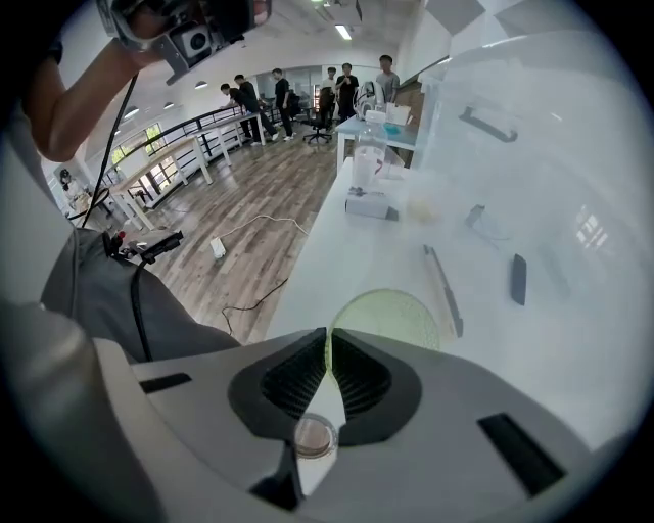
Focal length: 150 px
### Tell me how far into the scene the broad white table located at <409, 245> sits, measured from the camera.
roughly 0.292 m

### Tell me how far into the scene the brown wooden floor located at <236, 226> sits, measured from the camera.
roughly 1.440 m

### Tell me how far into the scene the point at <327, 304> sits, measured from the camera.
roughly 0.229 m

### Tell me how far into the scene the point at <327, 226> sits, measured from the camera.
roughly 0.321 m

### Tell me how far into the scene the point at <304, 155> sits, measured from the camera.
roughly 2.447 m

